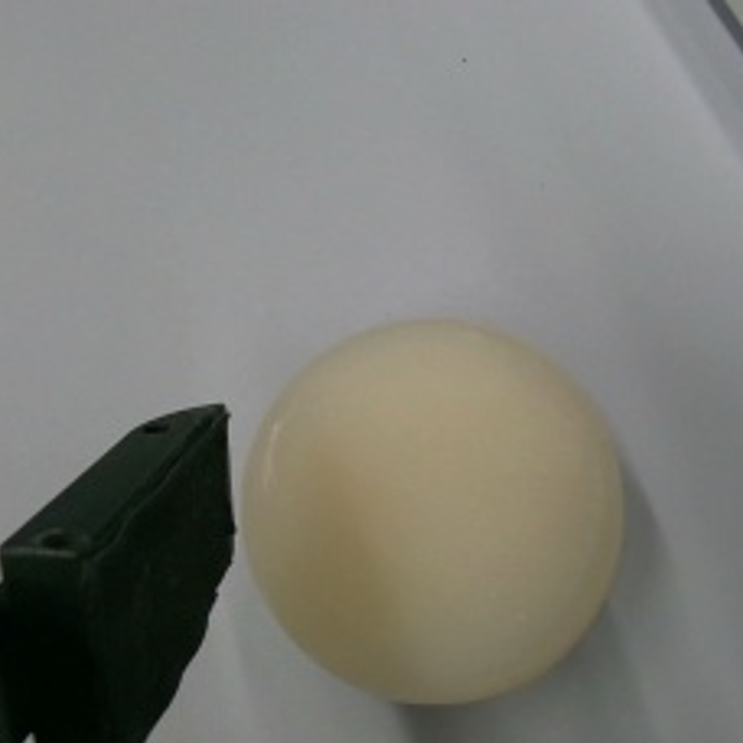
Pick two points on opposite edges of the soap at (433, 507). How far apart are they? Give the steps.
Real size: about 6.4 cm
Endpoints: (433, 320), (433, 702)
Size in pixels = 702 - 320 = 382 px
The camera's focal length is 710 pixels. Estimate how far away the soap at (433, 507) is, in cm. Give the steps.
Distance from the camera = focal length * real size / size in pixels = 710 * 6.4 / 382 = 11.9 cm
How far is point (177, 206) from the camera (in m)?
0.174
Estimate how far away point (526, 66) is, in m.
0.184
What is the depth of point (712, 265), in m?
0.165
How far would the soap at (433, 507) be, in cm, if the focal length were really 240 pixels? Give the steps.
Distance from the camera = focal length * real size / size in pixels = 240 * 6.4 / 382 = 4.0 cm
